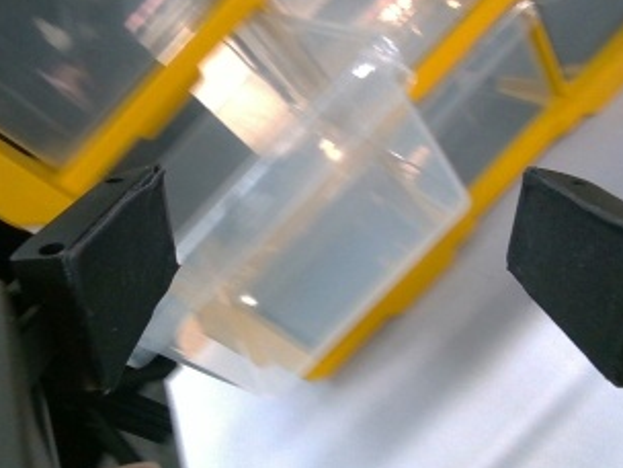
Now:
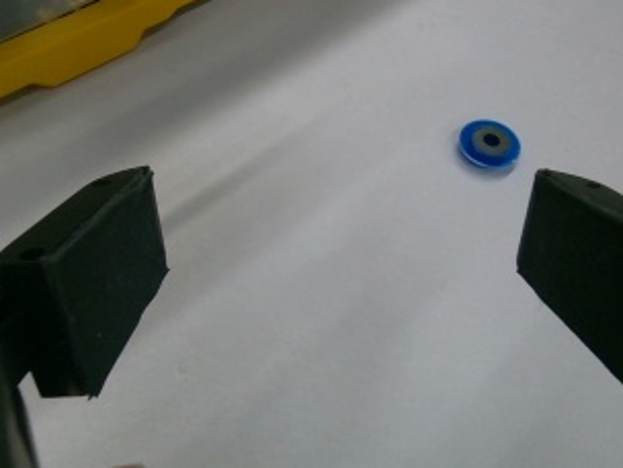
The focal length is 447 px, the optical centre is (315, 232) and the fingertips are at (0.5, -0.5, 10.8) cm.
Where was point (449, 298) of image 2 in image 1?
out of view
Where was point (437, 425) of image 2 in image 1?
out of view
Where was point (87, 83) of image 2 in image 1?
[424, 304]
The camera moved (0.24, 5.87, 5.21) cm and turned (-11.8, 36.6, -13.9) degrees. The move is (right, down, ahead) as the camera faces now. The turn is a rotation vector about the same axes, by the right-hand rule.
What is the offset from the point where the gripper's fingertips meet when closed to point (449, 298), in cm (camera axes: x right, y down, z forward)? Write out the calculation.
In image 1: out of view, so can't triangulate
Depth by eye ≈ 18.2 cm
Right of the camera = (x - centre x) · depth / focal length = (449 - 315) · 18.2 / 447 = 5.5 cm
Down from the camera = (y - centre y) · depth / focal length = (298 - 232) · 18.2 / 447 = 2.7 cm
From the fingertips = (right, down, depth) - fingertips = (5.5, 2.7, 18.2) - (0.5, -0.5, 10.8) = (5.0, 3.2, 7.4) cm
If I closed now, would that point be between the fingertips? no
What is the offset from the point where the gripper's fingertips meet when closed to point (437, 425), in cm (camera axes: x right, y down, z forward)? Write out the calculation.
In image 1: out of view, so can't triangulate
Depth by eye ≈ 15.9 cm
Right of the camera = (x - centre x) · depth / focal length = (437 - 315) · 15.9 / 447 = 4.3 cm
Down from the camera = (y - centre y) · depth / focal length = (425 - 232) · 15.9 / 447 = 6.9 cm
From the fingertips = (right, down, depth) - fingertips = (4.3, 6.9, 15.9) - (0.5, -0.5, 10.8) = (3.8, 7.4, 5.1) cm
If I closed now, would that point be between the fingertips? no
